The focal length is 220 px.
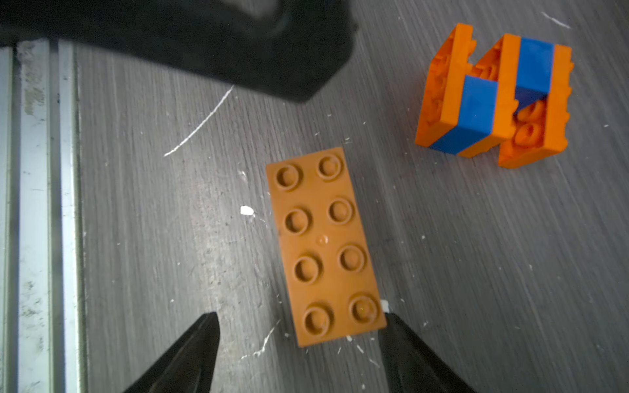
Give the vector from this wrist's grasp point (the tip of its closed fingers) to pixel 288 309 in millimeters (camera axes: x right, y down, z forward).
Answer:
(-12, 16, 44)

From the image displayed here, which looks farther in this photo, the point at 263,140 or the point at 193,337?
the point at 263,140

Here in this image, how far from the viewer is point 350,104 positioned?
16.3 centimetres

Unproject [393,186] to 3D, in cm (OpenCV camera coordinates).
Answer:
(6.0, -0.7, 15.0)

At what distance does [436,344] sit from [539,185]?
118mm

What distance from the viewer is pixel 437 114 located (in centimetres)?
13.1

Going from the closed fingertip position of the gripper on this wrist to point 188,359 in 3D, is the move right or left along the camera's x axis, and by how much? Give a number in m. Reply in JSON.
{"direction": "left", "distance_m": 0.037}

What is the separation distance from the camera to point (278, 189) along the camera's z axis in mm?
82

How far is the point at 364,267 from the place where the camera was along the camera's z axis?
7.7 centimetres

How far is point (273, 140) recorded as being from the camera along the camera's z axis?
6.34 inches

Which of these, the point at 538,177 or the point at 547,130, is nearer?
the point at 547,130

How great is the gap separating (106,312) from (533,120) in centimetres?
29.2

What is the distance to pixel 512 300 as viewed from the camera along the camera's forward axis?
0.134 meters

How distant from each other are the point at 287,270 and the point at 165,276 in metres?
0.114

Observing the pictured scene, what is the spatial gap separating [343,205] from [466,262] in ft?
0.365

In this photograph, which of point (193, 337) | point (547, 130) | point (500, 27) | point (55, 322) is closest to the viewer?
point (193, 337)

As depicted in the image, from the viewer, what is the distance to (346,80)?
0.547 feet

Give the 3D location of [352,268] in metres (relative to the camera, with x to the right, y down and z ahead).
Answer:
(0.016, 0.023, 0.078)

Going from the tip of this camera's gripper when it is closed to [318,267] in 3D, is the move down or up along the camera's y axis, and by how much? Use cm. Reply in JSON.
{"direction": "up", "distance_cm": 2.8}

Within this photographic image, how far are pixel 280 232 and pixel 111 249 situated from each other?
146 mm

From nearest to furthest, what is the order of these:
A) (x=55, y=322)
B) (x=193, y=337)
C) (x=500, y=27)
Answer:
(x=193, y=337), (x=55, y=322), (x=500, y=27)

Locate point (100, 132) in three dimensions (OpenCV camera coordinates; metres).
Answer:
(-0.159, -0.047, 0.170)

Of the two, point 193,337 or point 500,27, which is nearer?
point 193,337

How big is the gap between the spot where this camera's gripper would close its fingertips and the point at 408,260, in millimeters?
81

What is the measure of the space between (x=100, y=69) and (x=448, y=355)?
318 mm

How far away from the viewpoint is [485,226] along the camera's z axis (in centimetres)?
14.3

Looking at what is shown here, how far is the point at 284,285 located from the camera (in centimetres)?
14.2
